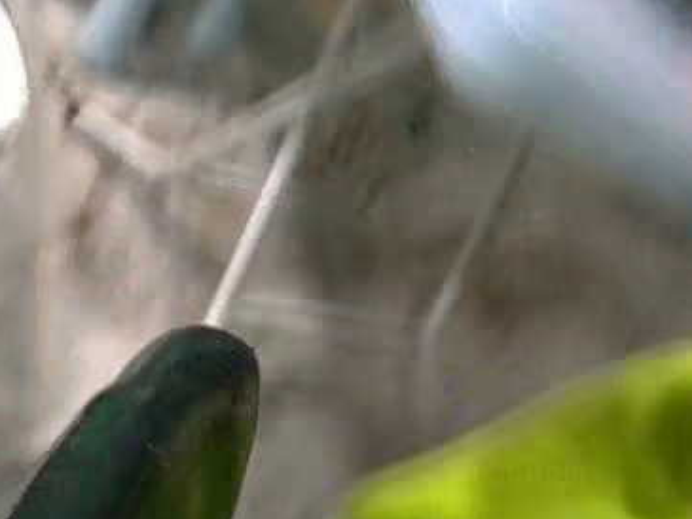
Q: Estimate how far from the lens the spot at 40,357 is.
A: 95.4cm
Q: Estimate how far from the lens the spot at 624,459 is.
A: 12.4cm
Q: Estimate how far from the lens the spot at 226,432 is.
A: 8.4cm
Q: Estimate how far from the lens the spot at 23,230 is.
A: 103.9cm
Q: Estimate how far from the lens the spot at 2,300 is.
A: 96.9cm
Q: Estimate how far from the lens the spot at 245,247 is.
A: 90.7cm
